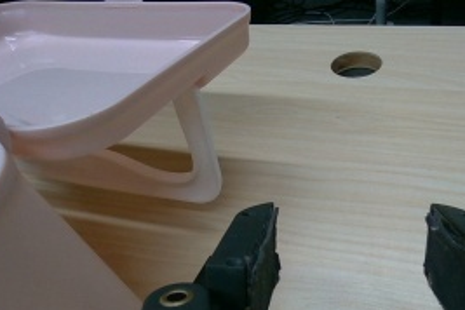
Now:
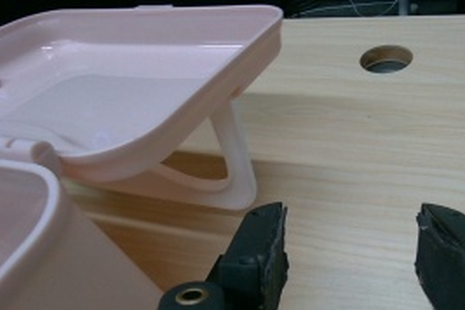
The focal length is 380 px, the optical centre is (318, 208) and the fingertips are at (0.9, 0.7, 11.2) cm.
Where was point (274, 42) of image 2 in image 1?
[241, 36]
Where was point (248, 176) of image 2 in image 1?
[213, 169]
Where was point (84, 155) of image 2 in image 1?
[35, 129]
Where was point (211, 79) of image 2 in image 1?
[174, 64]
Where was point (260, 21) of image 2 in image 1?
[228, 16]
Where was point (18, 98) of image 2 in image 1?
out of view
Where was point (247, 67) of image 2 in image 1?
[213, 57]
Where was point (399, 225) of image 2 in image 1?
[363, 219]
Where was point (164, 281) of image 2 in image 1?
[128, 275]
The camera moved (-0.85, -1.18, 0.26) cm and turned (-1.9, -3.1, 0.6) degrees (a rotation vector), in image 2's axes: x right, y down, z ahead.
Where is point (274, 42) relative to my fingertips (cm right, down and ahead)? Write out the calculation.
In image 1: (241, 36)
Lens distortion: small
With the camera's turn undone = (241, 36) rotated by (1.9, 3.1, -0.6) degrees = (259, 23)
Parallax in y = 23 - 42 = -19 px
Pixels from centre = 23 - 208 = -185 px
Depth = (focal length × move down - pixels from centre × move ahead) / parallax = (380 × (-1.18) - (-185) × 0.26) / (-19) = (-448.4 - (-48.1)) / (-19) = -400.3 / (-19) = 21.1 cm
Right of the camera = (x - centre x) × depth / focal length = (274 - 318) × 21.1 / 380 = -2.4 cm
Down from the camera = (y - centre y) × depth / focal length = (42 - 208) × 21.1 / 380 = -9.2 cm
From the fingertips = (right, down, depth) - fingertips = (-2.4, -9.2, 21.1) - (0.9, 0.7, 11.2) = (-3.3, -9.9, 9.9) cm
Between the fingers? no
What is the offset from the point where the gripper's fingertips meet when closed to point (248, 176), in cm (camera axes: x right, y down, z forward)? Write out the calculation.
In image 1: (213, 169)
Lens distortion: small
With the camera's turn undone = (213, 169) rotated by (1.9, 3.1, -0.6) degrees = (234, 158)
Parallax in y = 158 - 176 = -18 px
Pixels from centre = 158 - 208 = -50 px
Depth = (focal length × move down - pixels from centre × move ahead) / parallax = (380 × (-1.18) - (-50) × 0.26) / (-18) = (-448.4 - (-13)) / (-18) = -435.4 / (-18) = 24.2 cm
Right of the camera = (x - centre x) × depth / focal length = (248 - 318) × 24.2 / 380 = -4.5 cm
Down from the camera = (y - centre y) × depth / focal length = (176 - 208) × 24.2 / 380 = -2.0 cm
From the fingertips = (right, down, depth) - fingertips = (-4.5, -2.0, 24.2) - (0.9, 0.7, 11.2) = (-5.4, -2.7, 13.0) cm
Between the fingers? no
